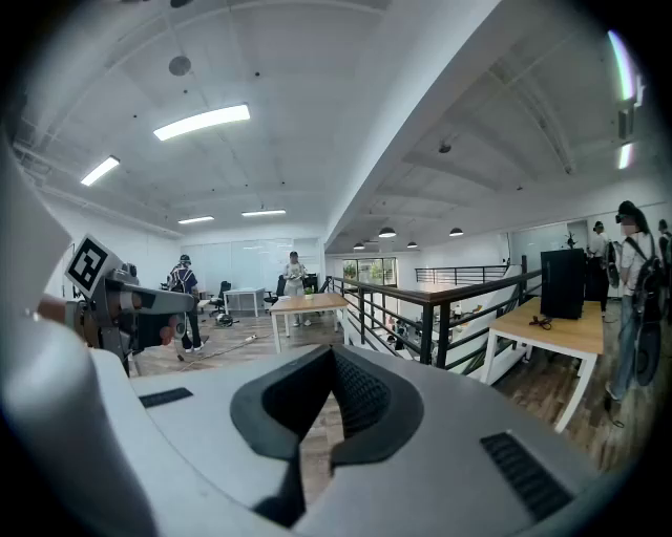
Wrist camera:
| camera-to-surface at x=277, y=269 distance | 5.24 metres. |
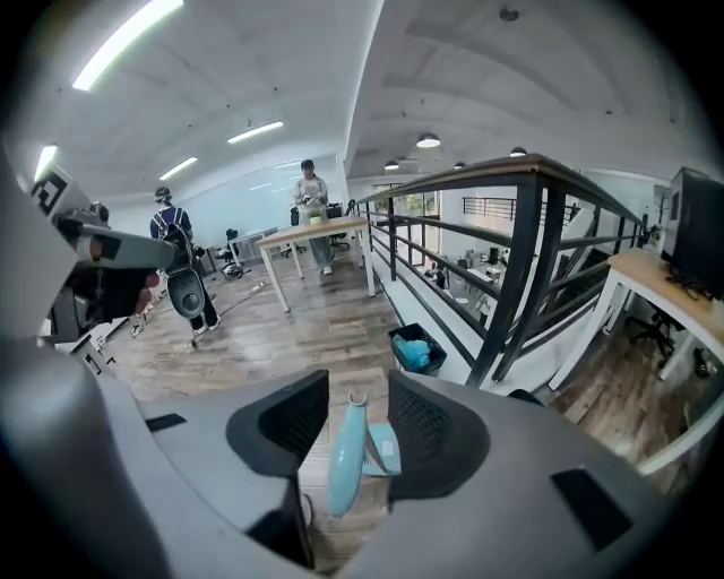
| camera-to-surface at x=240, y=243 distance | 4.30 metres. |
